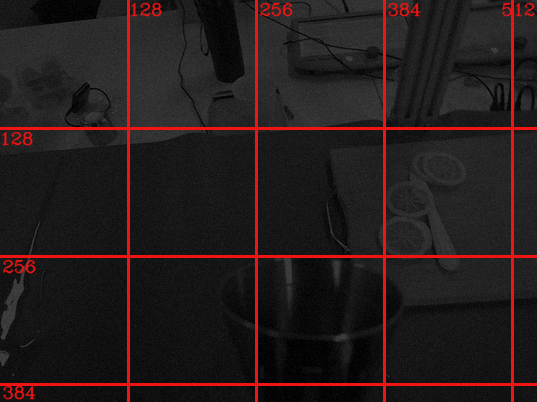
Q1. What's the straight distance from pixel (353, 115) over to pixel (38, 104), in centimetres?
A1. 71.5

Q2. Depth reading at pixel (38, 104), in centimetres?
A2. 89.9

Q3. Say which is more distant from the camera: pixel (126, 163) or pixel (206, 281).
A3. pixel (126, 163)

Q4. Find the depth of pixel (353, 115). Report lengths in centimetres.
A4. 80.1

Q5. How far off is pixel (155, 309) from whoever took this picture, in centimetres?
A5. 45.5

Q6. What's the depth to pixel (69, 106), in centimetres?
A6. 89.3

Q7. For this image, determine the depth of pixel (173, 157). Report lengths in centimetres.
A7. 61.1

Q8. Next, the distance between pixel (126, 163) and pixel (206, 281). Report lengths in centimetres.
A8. 25.6

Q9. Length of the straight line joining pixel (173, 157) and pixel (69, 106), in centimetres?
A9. 44.2

